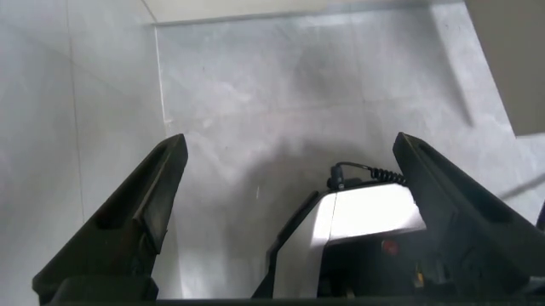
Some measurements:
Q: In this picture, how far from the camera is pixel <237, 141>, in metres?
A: 0.764 metres
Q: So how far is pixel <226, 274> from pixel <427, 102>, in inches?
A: 29.8 inches
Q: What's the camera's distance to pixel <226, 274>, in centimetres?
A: 75.2 centimetres
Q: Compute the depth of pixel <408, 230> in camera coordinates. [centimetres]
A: 52.2 centimetres
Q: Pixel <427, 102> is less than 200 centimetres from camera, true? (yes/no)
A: Yes
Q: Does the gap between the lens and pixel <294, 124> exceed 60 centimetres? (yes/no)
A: Yes
